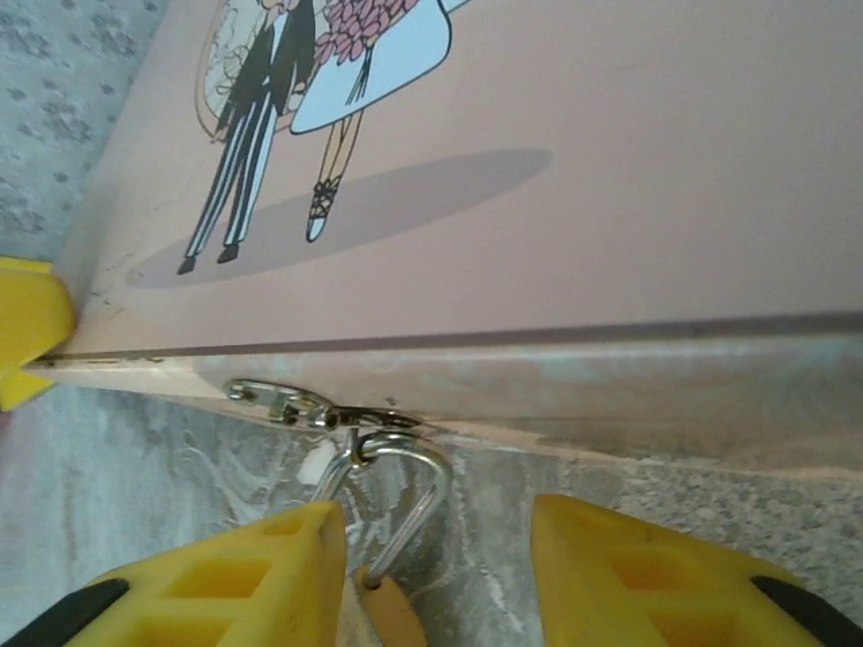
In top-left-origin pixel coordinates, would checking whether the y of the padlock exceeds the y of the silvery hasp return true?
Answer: yes
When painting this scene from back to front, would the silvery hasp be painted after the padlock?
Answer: yes
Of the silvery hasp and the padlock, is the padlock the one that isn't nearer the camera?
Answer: yes
